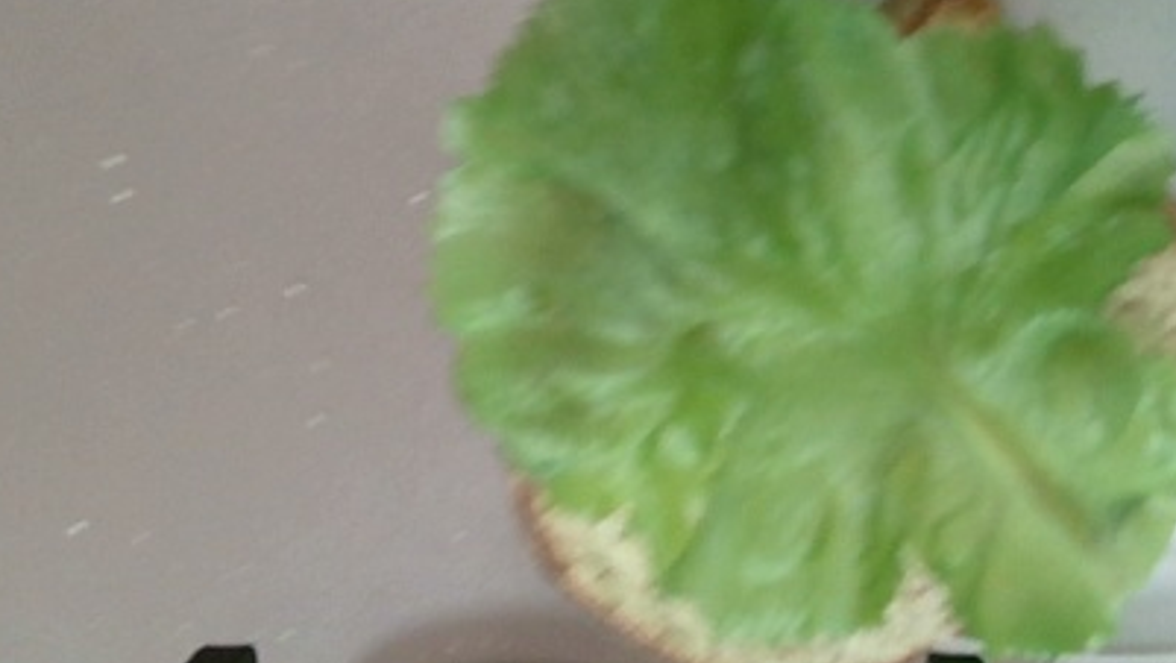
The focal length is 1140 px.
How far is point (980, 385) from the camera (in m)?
0.134
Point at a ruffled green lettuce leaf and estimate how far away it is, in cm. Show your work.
Pixel: (802, 318)
Edge pixels: (500, 61), (1150, 572)
Size in pixels = √((1150 - 500)² + (572 - 61)²) = 827 px
Physical size ≈ 10.4 cm
Distance from the camera = focal length × physical size / size in pixels = 1140 × 10.4 / 827 = 14.3 cm
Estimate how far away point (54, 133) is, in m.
0.259
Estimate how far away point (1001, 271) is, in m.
0.135
